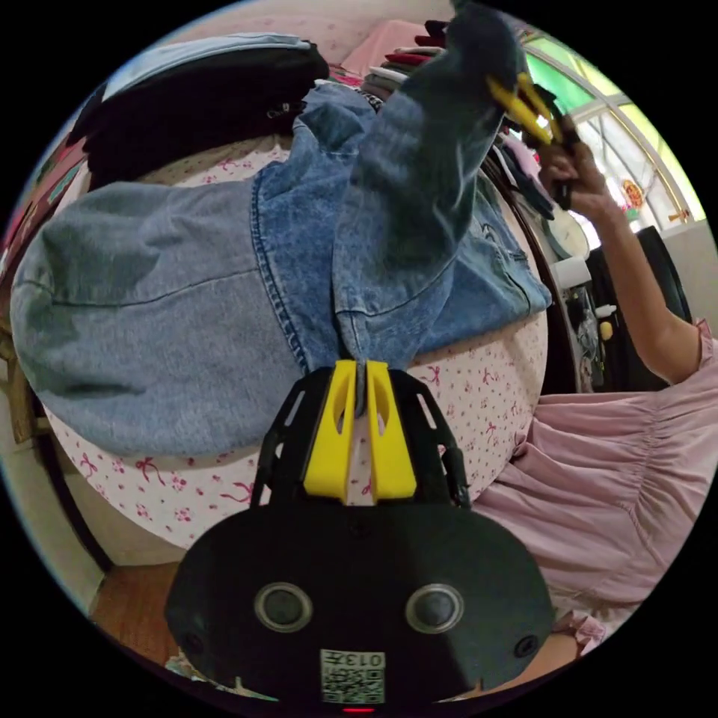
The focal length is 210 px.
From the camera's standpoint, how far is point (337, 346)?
189mm

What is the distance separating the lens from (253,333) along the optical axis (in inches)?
6.44

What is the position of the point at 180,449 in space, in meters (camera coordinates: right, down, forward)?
(-0.127, 0.059, 0.109)

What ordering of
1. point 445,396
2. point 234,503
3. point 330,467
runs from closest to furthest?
point 330,467
point 234,503
point 445,396

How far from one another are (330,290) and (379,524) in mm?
191

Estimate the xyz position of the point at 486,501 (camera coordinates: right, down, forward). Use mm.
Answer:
(200, 216, 260)

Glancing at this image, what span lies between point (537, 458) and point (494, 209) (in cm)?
62.6

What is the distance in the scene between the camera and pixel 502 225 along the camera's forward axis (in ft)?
1.376

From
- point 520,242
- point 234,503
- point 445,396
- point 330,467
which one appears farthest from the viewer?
point 520,242

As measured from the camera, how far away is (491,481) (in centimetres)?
28.6

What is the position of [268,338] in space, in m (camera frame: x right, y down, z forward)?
(-0.079, -0.023, 0.168)

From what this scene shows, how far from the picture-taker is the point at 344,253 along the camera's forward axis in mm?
189

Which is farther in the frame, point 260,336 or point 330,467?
point 260,336

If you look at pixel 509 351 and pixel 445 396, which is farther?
pixel 509 351

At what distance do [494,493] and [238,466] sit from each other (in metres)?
0.362

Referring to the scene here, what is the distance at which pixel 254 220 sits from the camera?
0.560ft

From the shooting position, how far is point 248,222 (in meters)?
0.168

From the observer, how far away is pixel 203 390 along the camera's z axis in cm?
14.0

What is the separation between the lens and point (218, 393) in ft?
0.471

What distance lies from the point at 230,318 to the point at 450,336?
239mm

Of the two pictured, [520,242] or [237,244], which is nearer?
[237,244]

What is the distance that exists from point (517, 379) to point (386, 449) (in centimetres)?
41.0

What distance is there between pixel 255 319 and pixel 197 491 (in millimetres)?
164
